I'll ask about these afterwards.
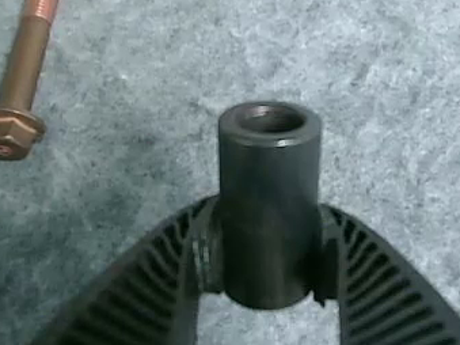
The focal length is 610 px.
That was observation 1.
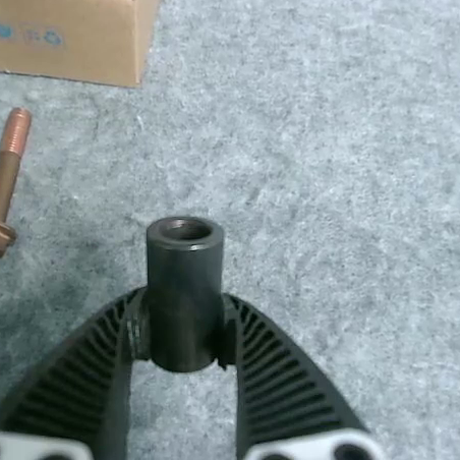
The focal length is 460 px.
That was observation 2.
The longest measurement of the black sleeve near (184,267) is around 41 mm.
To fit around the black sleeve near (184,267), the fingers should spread 18 mm.
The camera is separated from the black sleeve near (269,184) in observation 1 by 112 mm.
